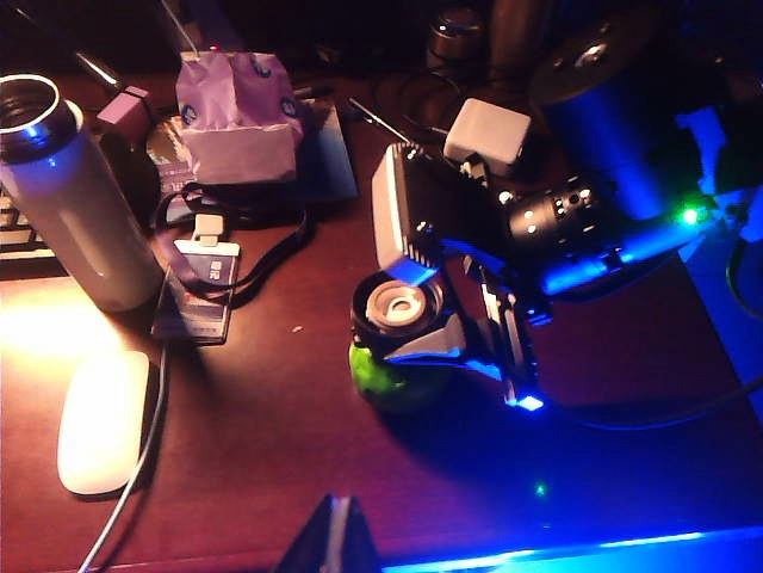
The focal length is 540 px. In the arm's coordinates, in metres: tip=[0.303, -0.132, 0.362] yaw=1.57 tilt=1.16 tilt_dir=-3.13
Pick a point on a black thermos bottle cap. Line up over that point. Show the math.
Black thermos bottle cap: at (399, 313)
Going straight down, the gripper lands: below the image
Offset right in the image ≈ 0.008 m
Offset up in the image ≈ 0.183 m
Image right, in the arm's axes = (cos(yaw), sin(yaw)) = (cos(1.57), sin(1.57)) = (0.001, 1.000)
Image up, in the arm's axes = (-sin(yaw), cos(yaw)) = (-1.000, 0.001)
Move = offset right × image right + offset up × image up = 0.008 × (0.001, 1.000) + 0.183 × (-1.000, 0.001) = (-0.183, 0.008) m
New position = tip + move = (0.303, -0.132) + (-0.183, 0.008) = (0.120, -0.124) m
Length of the move = √((-0.183)² + 0.008²) = 0.183 m
Already lined up (within 0.02 m)? 0.183 ≥ 0.02, so no
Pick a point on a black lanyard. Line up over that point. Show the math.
Black lanyard: at (197, 288)
Going straight down, the gripper lands: below the image
Offset right in the image ≈ -0.177 m
Offset up in the image ≈ 0.269 m
Image right, in the arm's axes = (cos(yaw), sin(yaw)) = (cos(1.57), sin(1.57)) = (0.001, 1.000)
Image up, in the arm's axes = (-sin(yaw), cos(yaw)) = (-1.000, 0.001)
Move = offset right × image right + offset up × image up = -0.177 × (0.001, 1.000) + 0.269 × (-1.000, 0.001) = (-0.269, -0.177) m
New position = tip + move = (0.303, -0.132) + (-0.269, -0.177) = (0.034, -0.309) m
Length of the move = √((-0.269)² + (-0.177)²) = 0.322 m
Already lined up (within 0.02 m)? 0.322 ≥ 0.02, so no
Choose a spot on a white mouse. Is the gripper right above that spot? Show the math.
White mouse: at (101, 418)
Going straight down, the gripper lands: below the image
Offset right in the image ≈ -0.219 m
Offset up in the image ≈ 0.143 m
Image right, in the arm's axes = (cos(yaw), sin(yaw)) = (cos(1.57), sin(1.57)) = (0.001, 1.000)
Image up, in the arm's axes = (-sin(yaw), cos(yaw)) = (-1.000, 0.001)
Move = offset right × image right + offset up × image up = -0.219 × (0.001, 1.000) + 0.143 × (-1.000, 0.001) = (-0.143, -0.219) m
New position = tip + move = (0.303, -0.132) + (-0.143, -0.219) = (0.160, -0.351) m
Length of the move = √((-0.143)² + (-0.219)²) = 0.262 m
Lined up (within 0.02 m)? 0.262 ≥ 0.02, so no
